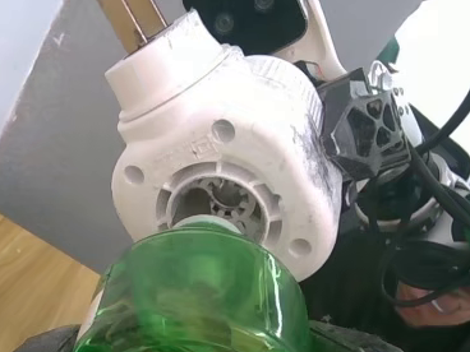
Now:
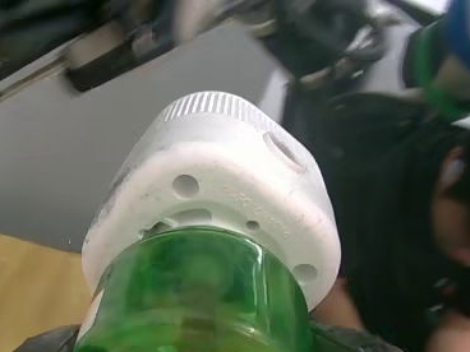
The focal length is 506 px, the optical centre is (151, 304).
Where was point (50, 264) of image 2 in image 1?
[59, 267]
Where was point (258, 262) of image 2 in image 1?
moved
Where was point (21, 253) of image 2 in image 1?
[35, 249]
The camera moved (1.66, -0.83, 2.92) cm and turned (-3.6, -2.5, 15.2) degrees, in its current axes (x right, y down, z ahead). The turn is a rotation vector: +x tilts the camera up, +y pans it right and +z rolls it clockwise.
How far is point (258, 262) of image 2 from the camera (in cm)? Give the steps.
Match in image 1: it moved, so can't triangulate
Depth ≈ 8.3 cm
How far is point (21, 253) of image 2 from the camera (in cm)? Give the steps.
Match in image 1: (35, 249)
Lens distortion: small
Corrected for the turn = (35, 249) rotated by (3.6, 2.5, -15.2) degrees = (43, 247)
Shift in x = 43 - 21 = 22 px
Pixels from centre = 43 - 151 = -108 px
Depth = (focal length * move right - pixels from centre * move ahead) / shift = (506 * 1.66 - (-108) * 2.92) / 22 = (839.96 - (-315.36)) / 22 = 1155.32 / 22 = 52.5 cm
